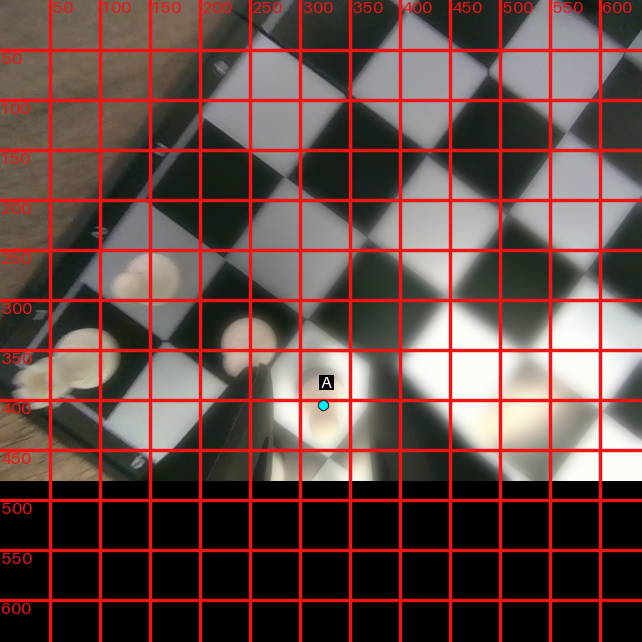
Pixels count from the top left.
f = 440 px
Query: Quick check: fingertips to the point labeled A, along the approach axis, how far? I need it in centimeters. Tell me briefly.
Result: Approx. 2.3 cm.
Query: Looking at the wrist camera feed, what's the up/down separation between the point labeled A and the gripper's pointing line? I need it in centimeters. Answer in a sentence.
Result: Go 2.8 cm down.
